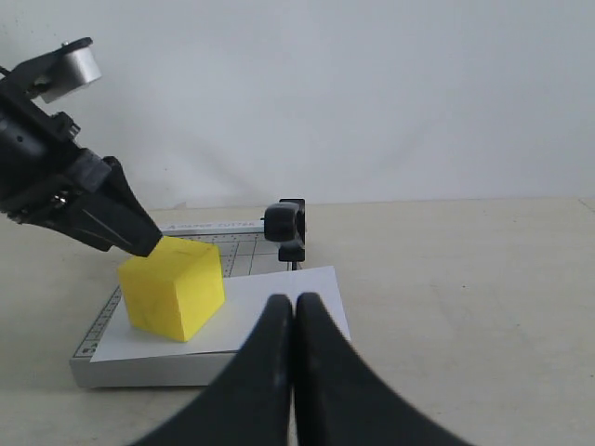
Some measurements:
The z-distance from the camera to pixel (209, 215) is 69 cm.
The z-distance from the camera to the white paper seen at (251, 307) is 42 cm.
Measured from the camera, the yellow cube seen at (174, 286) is 36 cm away.
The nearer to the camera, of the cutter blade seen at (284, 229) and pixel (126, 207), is the cutter blade seen at (284, 229).
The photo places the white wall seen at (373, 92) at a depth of 62 cm.
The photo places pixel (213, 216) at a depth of 69 cm.
